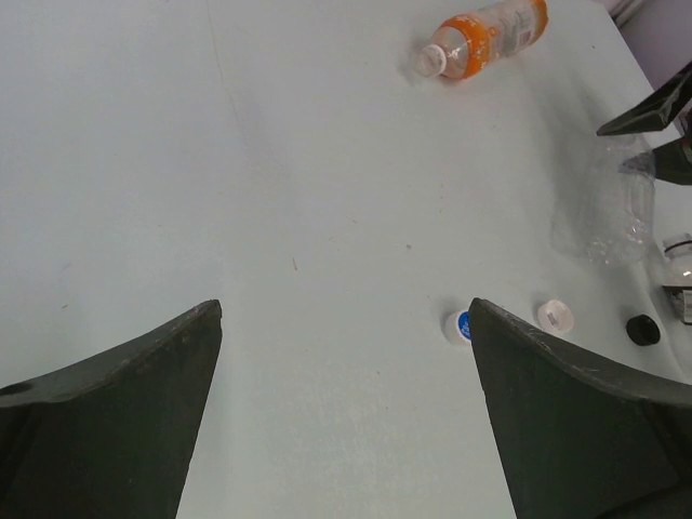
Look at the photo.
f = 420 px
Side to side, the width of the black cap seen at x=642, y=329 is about 1.3 inches.
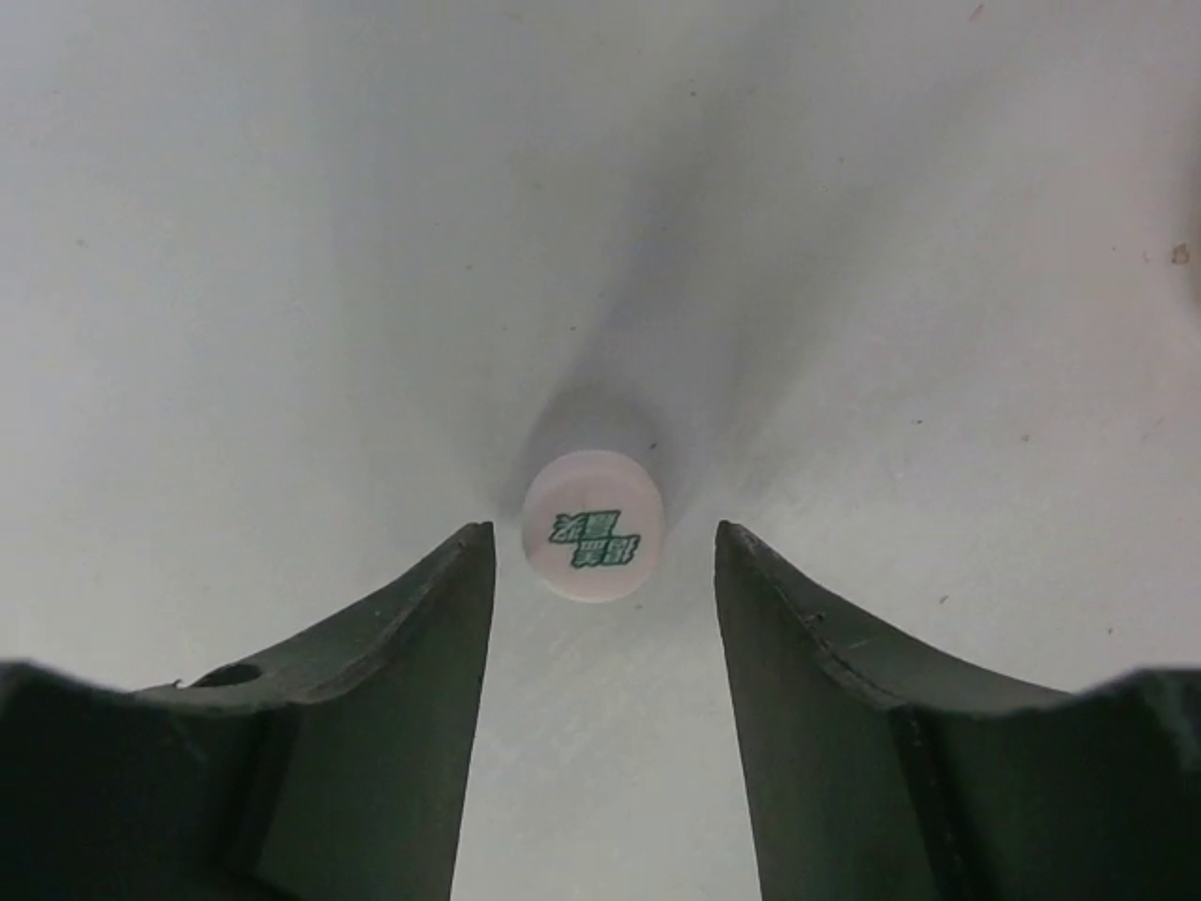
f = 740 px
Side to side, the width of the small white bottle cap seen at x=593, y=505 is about 1.1 inches.
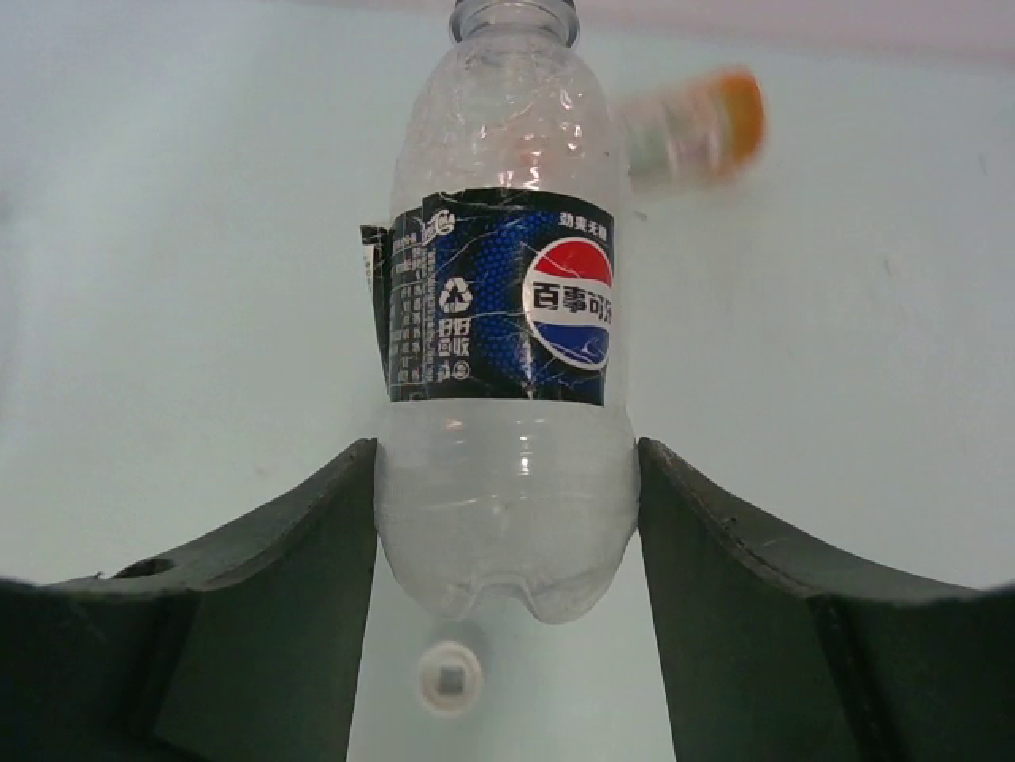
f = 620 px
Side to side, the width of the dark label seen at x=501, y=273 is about 1.8 inches.
